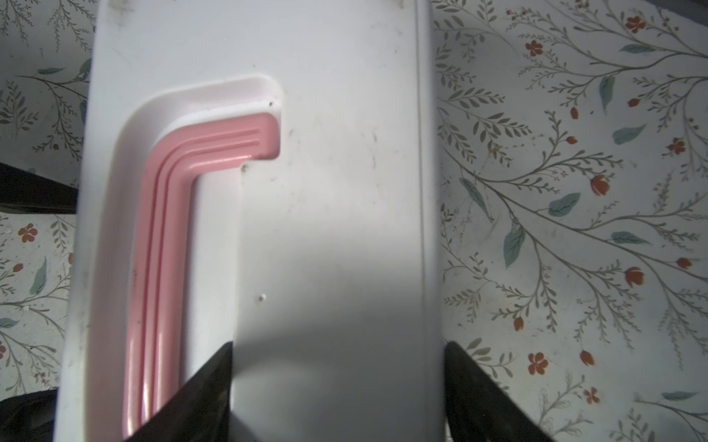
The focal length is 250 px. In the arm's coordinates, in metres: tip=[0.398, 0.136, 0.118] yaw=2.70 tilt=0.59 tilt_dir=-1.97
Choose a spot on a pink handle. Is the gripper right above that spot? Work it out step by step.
Pink handle: pixel (205, 148)
Spot straight below the gripper: (338, 357)
Error right in the picture ~ -0.052 m
Error up in the picture ~ 0.076 m
Picture right, in the arm's axes = (cos(yaw), sin(yaw)) = (cos(2.70), sin(2.70)) = (-0.904, 0.427)
Picture up, in the arm's axes = (-sin(yaw), cos(yaw)) = (-0.427, -0.904)
Move = error right * picture right + error up * picture up = -0.052 * (-0.904, 0.427) + 0.076 * (-0.427, -0.904) = (0.015, -0.091) m
Target = tip + move = (0.398, 0.136) + (0.015, -0.091) = (0.413, 0.045) m
Length of the move = sqrt(0.015**2 + (-0.091)**2) = 0.092 m
Lined up (within 0.02 m)? 0.092 >= 0.02, so no
